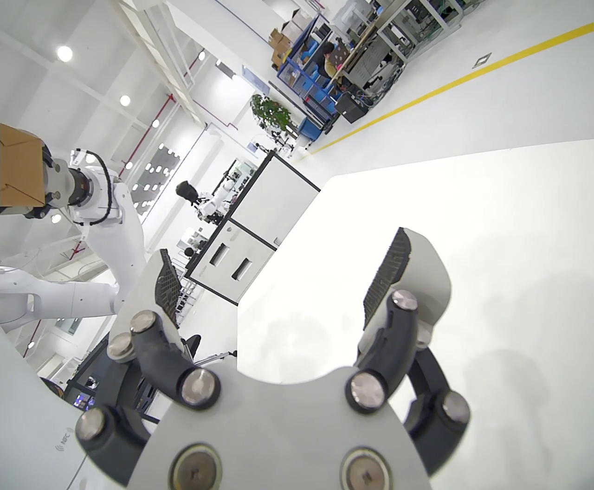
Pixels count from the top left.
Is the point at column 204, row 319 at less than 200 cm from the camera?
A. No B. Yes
A
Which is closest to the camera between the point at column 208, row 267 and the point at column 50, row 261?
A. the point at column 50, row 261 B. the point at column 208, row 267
B
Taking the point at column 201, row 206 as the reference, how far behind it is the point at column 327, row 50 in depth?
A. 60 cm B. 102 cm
B
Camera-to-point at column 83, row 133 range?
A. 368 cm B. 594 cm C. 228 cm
A
